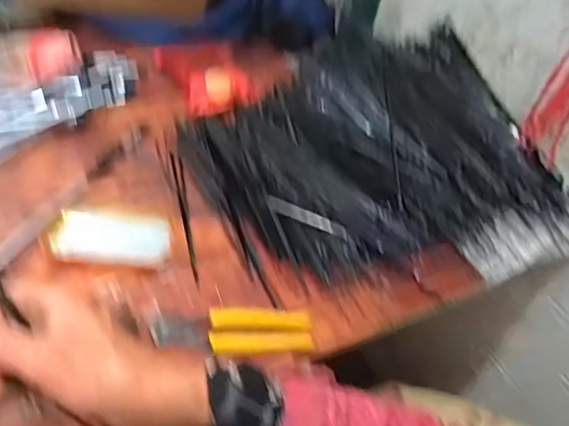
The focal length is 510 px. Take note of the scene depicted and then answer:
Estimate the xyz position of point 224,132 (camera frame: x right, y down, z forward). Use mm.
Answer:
(-86, -112, 717)

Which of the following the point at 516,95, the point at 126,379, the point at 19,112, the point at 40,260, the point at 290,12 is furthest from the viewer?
the point at 290,12

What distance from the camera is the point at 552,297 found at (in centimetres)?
86.1

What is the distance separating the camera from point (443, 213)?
0.66 m

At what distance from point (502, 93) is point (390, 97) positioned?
194mm

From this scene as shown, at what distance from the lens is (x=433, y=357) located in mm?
1146

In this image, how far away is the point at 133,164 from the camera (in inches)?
27.46

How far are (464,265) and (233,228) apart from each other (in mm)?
296

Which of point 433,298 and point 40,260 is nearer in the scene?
point 40,260

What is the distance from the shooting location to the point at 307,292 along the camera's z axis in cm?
59.8

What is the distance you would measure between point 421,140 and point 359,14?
0.899ft

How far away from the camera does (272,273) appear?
0.60m

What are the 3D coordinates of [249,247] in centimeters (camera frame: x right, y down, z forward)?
(-4.5, 4.3, 62.8)

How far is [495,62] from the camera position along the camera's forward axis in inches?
31.54

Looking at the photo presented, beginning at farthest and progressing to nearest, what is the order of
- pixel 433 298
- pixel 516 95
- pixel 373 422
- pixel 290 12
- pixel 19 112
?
1. pixel 290 12
2. pixel 516 95
3. pixel 19 112
4. pixel 433 298
5. pixel 373 422

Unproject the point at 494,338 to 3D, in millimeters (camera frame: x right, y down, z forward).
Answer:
(393, 239, 1000)

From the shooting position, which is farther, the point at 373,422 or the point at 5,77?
the point at 5,77

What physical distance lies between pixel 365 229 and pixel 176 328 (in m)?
0.27

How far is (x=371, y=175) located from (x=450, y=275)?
0.16 metres

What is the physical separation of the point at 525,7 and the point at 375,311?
0.48 meters

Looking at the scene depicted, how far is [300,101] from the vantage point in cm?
72.9

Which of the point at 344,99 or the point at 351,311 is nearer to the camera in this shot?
the point at 351,311

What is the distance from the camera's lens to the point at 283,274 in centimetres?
60.4
